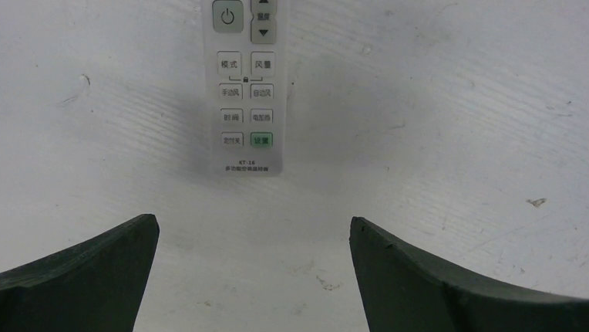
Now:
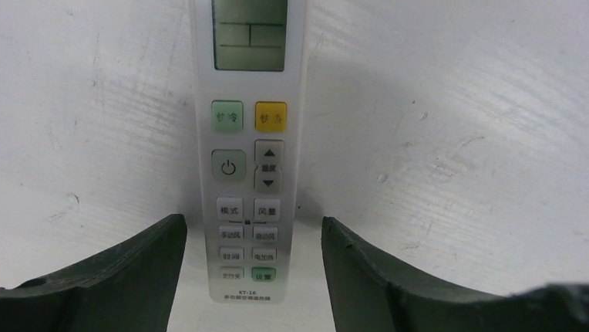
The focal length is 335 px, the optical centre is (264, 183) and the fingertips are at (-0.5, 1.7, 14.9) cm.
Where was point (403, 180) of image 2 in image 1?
[386, 51]
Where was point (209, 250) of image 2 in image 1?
[211, 113]
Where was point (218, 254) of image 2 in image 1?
[219, 116]
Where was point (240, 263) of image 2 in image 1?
[240, 127]
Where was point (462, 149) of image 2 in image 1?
[439, 17]
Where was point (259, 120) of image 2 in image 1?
out of view
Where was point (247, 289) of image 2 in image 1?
[247, 159]
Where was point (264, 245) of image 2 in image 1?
[261, 104]
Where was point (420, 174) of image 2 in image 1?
[402, 44]
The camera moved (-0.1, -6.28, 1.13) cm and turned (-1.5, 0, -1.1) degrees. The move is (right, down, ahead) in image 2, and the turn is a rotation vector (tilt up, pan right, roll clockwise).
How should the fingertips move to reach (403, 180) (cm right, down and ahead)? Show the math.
Same point in image 1: (386, 51)
Lens distortion: small
Without the rotation = (386, 51) rotated by (1.5, 0, 1.1) degrees = (390, 43)
Disparity in y = 43 − 180 = -137 px
Pixels from centre = 43 − 183 = -140 px
Depth = (focal length × move down − pixels from centre × move ahead) / disparity = (335 × (-6.28) − (-140) × 1.13) / (-137) = (-2103.8 − (-158.2)) / (-137) = -1945.6 / (-137) = 14.2 cm
Right of the camera = (x − centre x) × depth / focal length = (403 − 264) × 14.2 / 335 = 5.9 cm
Down from the camera = (y − centre y) × depth / focal length = (180 − 183) × 14.2 / 335 = -0.1 cm
Offset = (right, down, depth) − fingertips = (5.9, -0.1, 14.2) − (-0.5, 1.7, 14.9) = (6.4, -1.8, -0.7) cm
Between the fingers? no
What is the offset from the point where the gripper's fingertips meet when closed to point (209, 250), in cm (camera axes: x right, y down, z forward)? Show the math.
Same point in image 1: (211, 113)
Lens distortion: small
Without the rotation = (211, 113) rotated by (1.5, 0, 1.1) degrees = (212, 103)
Disparity in y = 103 − 250 = -147 px
Pixels from centre = 103 − 183 = -80 px
Depth = (focal length × move down − pixels from centre × move ahead) / disparity = (335 × (-6.28) − (-80) × 1.13) / (-147) = (-2103.8 − (-90.4)) / (-147) = -2013.4 / (-147) = 13.7 cm
Right of the camera = (x − centre x) × depth / focal length = (209 − 264) × 13.7 / 335 = -2.2 cm
Down from the camera = (y − centre y) × depth / focal length = (250 − 183) × 13.7 / 335 = 2.7 cm
Offset = (right, down, depth) − fingertips = (-2.2, 2.7, 13.7) − (-0.5, 1.7, 14.9) = (-1.7, 1.0, -1.2) cm
Between the fingers? yes
